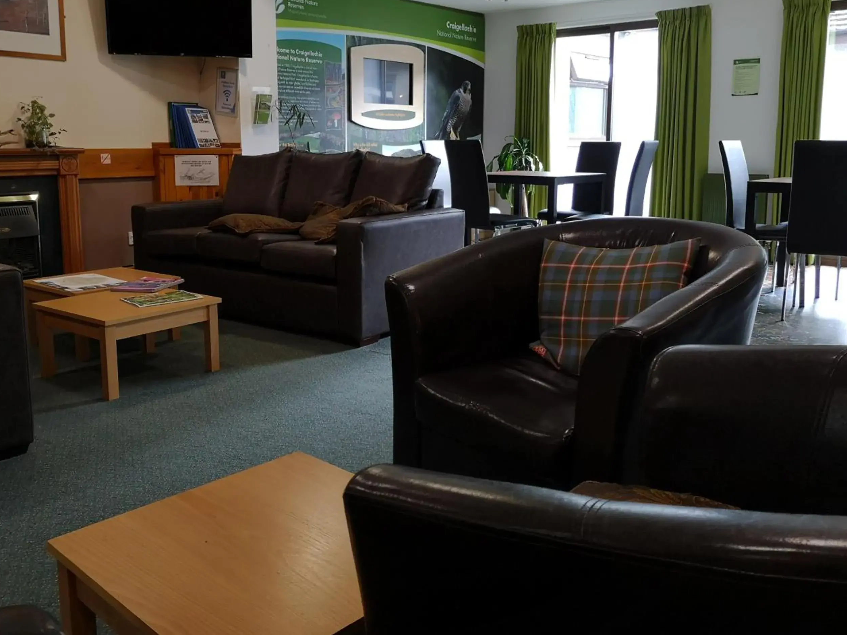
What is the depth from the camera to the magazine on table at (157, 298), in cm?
324.2
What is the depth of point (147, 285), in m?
3.469
